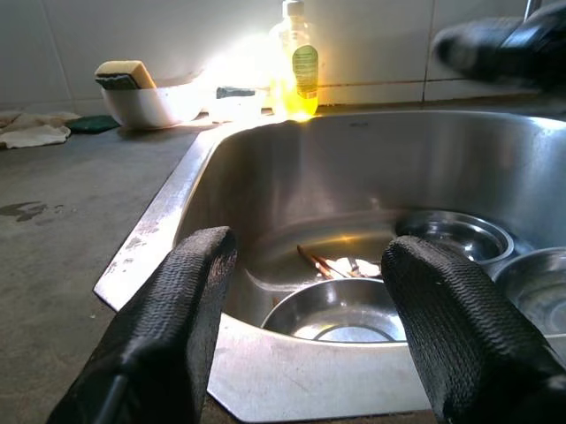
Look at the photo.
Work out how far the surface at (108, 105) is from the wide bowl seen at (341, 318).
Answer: 0.416 m
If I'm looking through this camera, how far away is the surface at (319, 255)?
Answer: 0.562 m
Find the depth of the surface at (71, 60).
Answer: 0.564 m
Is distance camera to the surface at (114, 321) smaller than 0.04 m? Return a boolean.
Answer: false
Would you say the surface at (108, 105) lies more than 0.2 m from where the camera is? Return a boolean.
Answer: true
